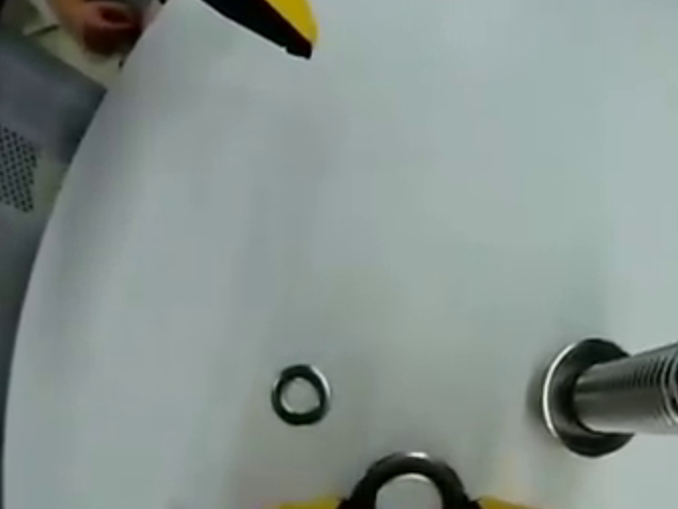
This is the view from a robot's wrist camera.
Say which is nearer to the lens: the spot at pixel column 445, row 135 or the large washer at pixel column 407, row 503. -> large washer at pixel column 407, row 503
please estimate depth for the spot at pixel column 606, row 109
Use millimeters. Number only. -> 154
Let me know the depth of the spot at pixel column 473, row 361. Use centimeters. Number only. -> 12.6
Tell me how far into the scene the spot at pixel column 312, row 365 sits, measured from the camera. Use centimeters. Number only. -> 13.3
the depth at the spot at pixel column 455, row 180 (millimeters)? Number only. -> 149
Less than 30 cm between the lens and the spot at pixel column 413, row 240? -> yep
